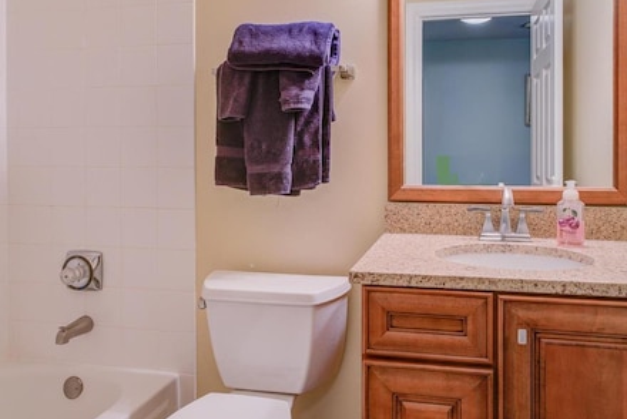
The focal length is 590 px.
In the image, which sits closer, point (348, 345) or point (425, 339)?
point (425, 339)

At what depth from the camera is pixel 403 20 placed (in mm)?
1896

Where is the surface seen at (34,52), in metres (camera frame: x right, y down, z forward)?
(-1.03, -0.58, 2.08)

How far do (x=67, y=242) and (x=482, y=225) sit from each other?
4.75 ft

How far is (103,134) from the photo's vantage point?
6.78ft

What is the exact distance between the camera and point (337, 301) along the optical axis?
1840mm

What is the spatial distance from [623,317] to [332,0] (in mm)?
1244

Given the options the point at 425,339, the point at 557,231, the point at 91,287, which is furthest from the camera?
the point at 91,287

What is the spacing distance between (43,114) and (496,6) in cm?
160

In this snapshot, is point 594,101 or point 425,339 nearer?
point 425,339

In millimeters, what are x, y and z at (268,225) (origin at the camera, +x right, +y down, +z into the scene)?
(-154, 55, 2013)

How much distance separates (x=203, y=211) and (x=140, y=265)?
0.31 m

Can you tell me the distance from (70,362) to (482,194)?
1.57 meters

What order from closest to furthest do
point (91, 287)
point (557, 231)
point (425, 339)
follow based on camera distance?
point (425, 339)
point (557, 231)
point (91, 287)

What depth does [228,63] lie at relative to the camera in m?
1.74

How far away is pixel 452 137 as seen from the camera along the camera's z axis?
1.91 meters

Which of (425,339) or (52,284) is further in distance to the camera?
(52,284)

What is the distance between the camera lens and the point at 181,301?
81.8 inches

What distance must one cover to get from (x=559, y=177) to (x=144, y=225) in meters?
1.37

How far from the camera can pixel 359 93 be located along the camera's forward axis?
193 centimetres

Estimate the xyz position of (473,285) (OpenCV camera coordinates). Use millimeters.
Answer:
(346, 164, 1335)

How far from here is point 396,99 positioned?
6.24ft

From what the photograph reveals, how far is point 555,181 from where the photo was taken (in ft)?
6.10
